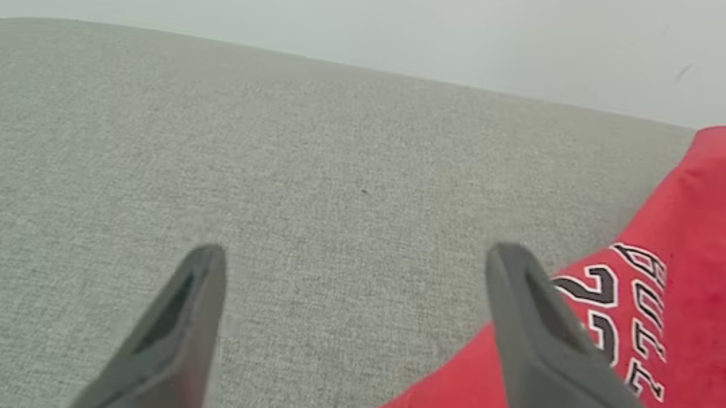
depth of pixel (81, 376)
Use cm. Approximately 19.5 centimetres.
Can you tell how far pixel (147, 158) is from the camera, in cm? It's 29.1 centimetres away.
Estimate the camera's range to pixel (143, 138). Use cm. It's roughly 30.5 centimetres from the lens.
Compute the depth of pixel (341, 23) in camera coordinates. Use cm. I'd estimate 59.2 centimetres.
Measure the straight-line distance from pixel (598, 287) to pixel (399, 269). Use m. Just about 0.085 metres.
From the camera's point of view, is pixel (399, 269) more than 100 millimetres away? yes
